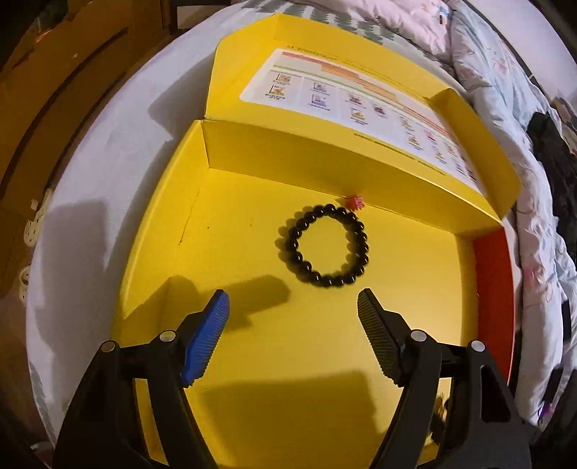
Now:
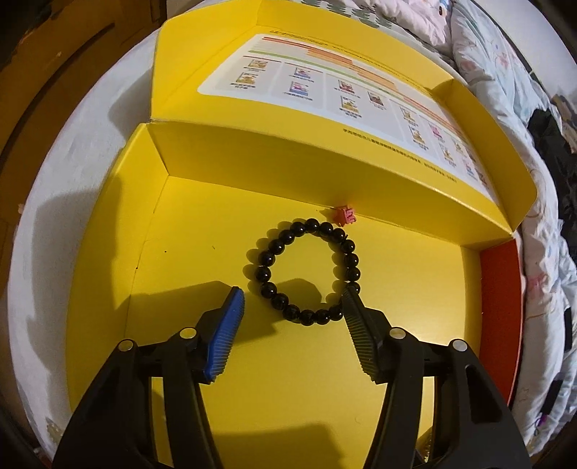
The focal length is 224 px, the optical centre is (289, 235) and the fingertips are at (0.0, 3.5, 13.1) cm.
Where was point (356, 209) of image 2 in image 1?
[364, 198]
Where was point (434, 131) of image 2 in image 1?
[428, 136]
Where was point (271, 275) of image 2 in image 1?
[299, 246]
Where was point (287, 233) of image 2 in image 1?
[311, 214]
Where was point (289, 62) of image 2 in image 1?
[307, 77]
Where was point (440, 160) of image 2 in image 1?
[432, 158]
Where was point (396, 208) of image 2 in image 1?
[397, 198]
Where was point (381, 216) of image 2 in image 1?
[385, 205]
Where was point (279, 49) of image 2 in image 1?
[298, 65]
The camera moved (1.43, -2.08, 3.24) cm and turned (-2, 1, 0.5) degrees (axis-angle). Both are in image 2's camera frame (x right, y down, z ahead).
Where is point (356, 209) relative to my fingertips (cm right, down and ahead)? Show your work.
Same point in image 1: (364, 198)
Lens distortion: too large to triangulate
Depth ≈ 15.3 cm
Right of the camera = (x − centre x) × depth / focal length = (356 − 289) × 15.3 / 224 = 4.6 cm
Down from the camera = (y − centre y) × depth / focal length = (209 − 235) × 15.3 / 224 = -1.8 cm
Offset = (right, down, depth) − fingertips = (4.6, -1.8, 15.3) − (0.0, 3.5, 13.1) = (4.6, -5.3, 2.2) cm
Would closing now pinch that exact spot? no
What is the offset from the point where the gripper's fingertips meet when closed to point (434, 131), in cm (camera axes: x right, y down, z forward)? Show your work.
Same point in image 1: (428, 136)
Lens distortion: too large to triangulate
Depth ≈ 16.2 cm
Right of the camera ≈ 13.6 cm
Down from the camera ≈ -9.7 cm
Offset = (right, down, depth) − fingertips = (13.6, -9.7, 16.2) − (0.0, 3.5, 13.1) = (13.6, -13.2, 3.1) cm
Would closing now pinch that exact spot? no
